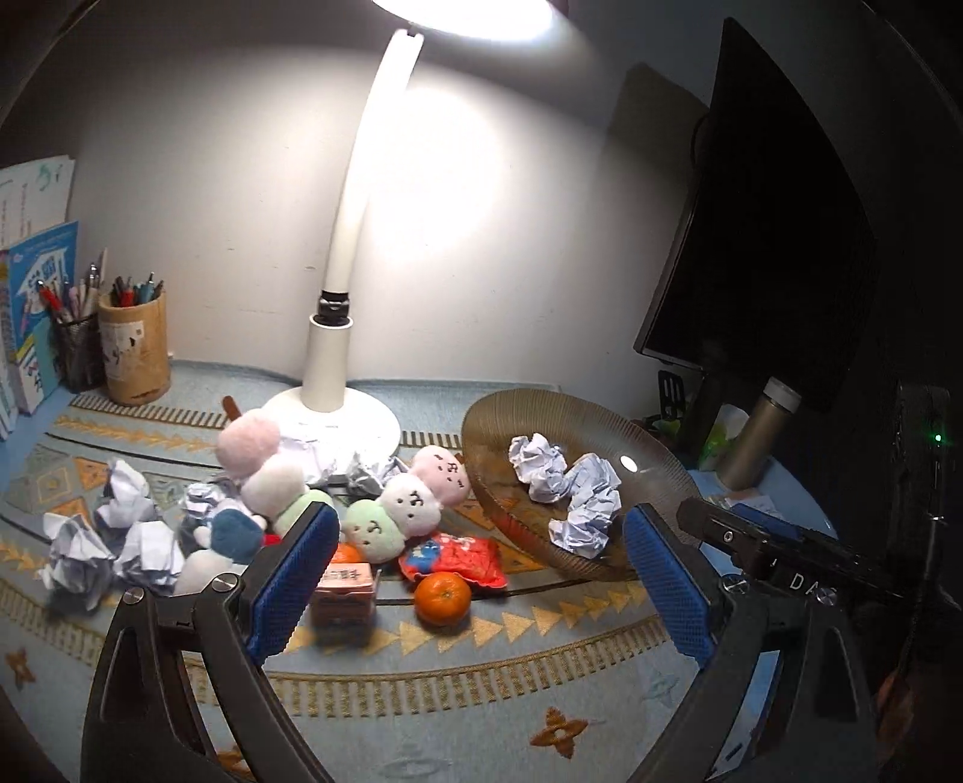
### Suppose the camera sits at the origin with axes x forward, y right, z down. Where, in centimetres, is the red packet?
(26.9, -1.0, 12.1)

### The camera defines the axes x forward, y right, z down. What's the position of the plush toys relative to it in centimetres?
(26.3, -5.9, 7.8)

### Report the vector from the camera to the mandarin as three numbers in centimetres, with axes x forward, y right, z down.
(22.4, -2.3, 13.3)

